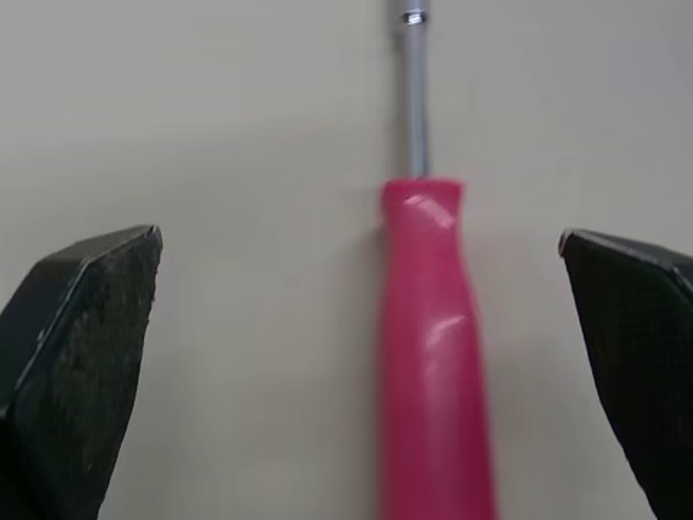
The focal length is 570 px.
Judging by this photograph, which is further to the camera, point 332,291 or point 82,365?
point 332,291

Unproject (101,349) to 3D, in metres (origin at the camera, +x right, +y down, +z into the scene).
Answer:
(-0.031, 0.011, 0.071)

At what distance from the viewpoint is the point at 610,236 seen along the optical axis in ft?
0.30

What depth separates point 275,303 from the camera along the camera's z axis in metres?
0.13

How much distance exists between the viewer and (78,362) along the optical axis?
0.07 metres

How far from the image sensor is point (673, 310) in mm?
69

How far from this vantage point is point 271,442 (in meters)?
0.11

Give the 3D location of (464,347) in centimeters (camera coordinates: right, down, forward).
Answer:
(2.3, 1.7, 10.9)

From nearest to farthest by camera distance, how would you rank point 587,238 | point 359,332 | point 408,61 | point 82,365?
1. point 82,365
2. point 587,238
3. point 359,332
4. point 408,61

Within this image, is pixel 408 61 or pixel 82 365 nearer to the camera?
pixel 82 365

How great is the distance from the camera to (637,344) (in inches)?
2.99

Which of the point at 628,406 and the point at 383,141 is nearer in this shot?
the point at 628,406

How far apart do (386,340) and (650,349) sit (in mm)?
52

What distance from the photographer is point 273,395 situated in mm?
116

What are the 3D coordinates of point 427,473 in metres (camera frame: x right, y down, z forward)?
(0.014, 0.038, 0.099)

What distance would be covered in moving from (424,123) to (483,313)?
0.05 m

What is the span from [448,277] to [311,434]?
4.2cm

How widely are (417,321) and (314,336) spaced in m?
0.02

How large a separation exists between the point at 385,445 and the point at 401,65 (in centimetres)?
10.0

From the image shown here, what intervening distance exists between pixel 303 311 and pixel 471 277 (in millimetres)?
38

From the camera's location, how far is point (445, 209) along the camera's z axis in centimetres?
12.2

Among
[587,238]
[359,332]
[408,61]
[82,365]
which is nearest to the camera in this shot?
[82,365]

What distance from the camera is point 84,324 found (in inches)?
2.62
